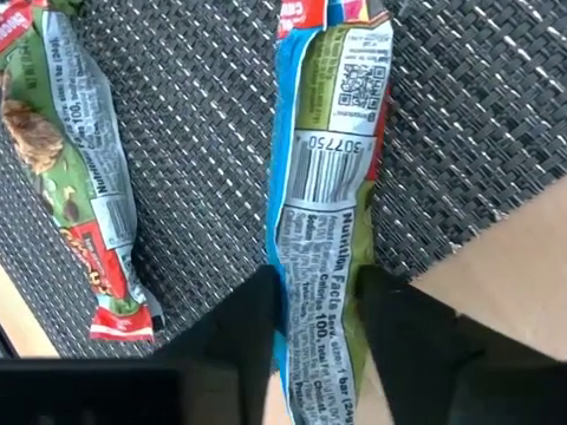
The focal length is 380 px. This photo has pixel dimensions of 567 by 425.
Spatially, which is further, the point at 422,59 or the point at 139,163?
the point at 139,163

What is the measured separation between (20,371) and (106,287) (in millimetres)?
122

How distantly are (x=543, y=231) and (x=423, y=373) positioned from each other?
0.05 metres

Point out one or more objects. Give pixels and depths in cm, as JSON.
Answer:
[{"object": "blue-and-red granola bar", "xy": [318, 202], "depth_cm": 9.2}, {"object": "red-and-green bar", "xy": [67, 177], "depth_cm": 13.9}]

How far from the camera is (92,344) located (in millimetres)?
182

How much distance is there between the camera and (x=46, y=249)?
184 mm

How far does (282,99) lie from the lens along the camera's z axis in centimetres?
9.1

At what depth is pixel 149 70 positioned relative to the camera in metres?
0.14

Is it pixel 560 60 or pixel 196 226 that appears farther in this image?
pixel 196 226

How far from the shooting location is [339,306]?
0.327ft

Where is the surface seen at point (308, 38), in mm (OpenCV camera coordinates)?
(6, -38, 84)

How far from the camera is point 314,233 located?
94mm

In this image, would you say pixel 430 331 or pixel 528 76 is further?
pixel 528 76

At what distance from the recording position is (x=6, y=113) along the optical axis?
0.440ft

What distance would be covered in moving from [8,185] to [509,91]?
21.5 cm

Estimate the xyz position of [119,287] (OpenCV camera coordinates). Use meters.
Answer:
(-0.062, 0.029, 0.145)

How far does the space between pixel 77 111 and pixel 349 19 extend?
104 millimetres

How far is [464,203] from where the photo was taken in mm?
98
